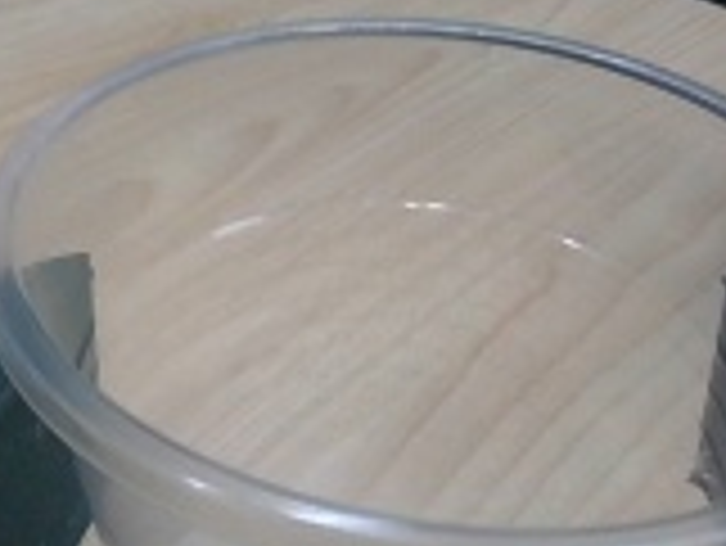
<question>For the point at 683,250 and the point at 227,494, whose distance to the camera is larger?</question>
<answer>the point at 683,250</answer>
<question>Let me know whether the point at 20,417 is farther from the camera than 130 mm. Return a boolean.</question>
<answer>false</answer>
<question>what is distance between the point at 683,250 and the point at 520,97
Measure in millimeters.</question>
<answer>roughly 29 mm</answer>
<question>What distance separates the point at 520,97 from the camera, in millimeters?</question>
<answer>roughly 129 mm</answer>
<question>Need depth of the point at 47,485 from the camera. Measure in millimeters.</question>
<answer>roughly 83 mm</answer>
